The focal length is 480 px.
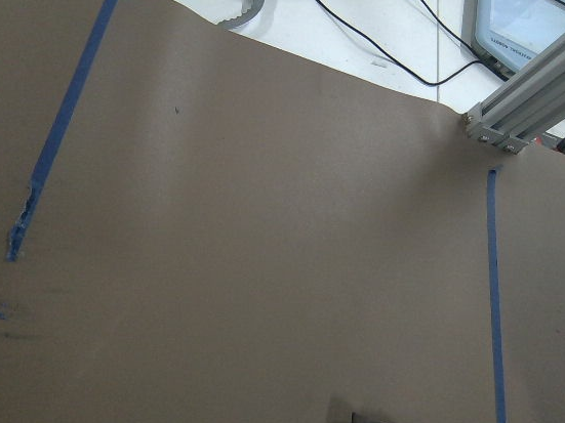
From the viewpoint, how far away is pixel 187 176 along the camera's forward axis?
38.6 centimetres

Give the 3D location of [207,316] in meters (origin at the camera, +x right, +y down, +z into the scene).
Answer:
(-0.055, 0.077, 0.349)

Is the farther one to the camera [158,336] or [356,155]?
[356,155]

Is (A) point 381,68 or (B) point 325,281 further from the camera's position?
(A) point 381,68

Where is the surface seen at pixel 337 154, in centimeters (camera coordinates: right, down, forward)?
(5.1, -5.3, 44.2)

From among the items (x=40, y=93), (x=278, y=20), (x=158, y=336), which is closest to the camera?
(x=158, y=336)

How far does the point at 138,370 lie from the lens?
0.32m

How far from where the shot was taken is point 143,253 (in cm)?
35.2

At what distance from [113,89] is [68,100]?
0.04 m

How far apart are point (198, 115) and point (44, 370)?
0.23 m

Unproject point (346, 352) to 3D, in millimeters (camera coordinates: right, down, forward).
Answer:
(50, 111, 371)

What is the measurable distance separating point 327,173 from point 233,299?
5.72 inches

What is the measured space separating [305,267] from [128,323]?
0.460 ft

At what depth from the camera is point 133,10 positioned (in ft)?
1.41

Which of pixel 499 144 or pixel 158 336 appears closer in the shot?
pixel 158 336

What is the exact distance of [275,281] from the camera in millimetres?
375

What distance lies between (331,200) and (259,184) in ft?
0.22

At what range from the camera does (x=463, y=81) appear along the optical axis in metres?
0.70

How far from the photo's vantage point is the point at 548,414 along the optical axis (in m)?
0.41

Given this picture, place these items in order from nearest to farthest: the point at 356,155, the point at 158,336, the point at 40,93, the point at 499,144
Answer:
1. the point at 158,336
2. the point at 40,93
3. the point at 356,155
4. the point at 499,144

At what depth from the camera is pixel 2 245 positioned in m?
0.33

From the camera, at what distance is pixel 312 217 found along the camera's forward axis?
408 mm

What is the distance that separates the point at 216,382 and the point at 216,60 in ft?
0.91
